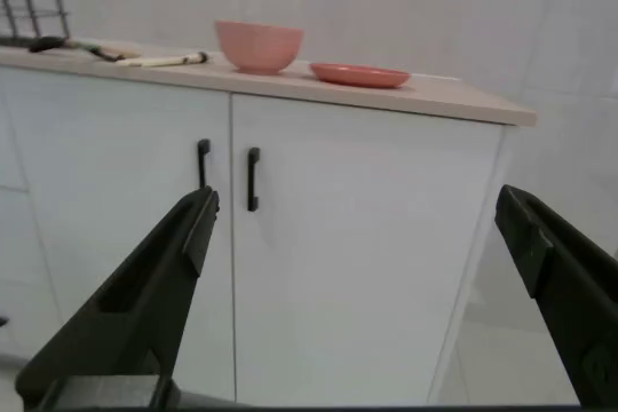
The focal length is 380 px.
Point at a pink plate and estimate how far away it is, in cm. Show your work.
Position in the image: (363, 76)
Opposite edges: (313, 71), (405, 80)
Size in the image = √((405 − 313)² + (80 − 71)²) = 92 px
True size ≈ 14.6 cm
Distance = focal length × true size / size in the image = 380 × 14.6 / 92 = 60.3 cm
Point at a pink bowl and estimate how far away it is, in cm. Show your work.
Position in the image: (259, 46)
Opposite edges: (220, 44), (297, 53)
Size in the image = √((297 − 220)² + (53 − 44)²) = 78 px
True size ≈ 12.3 cm
Distance = focal length × true size / size in the image = 380 × 12.3 / 78 = 59.9 cm
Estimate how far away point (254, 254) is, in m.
0.646
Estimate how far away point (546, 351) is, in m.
1.154
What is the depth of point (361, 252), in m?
0.612
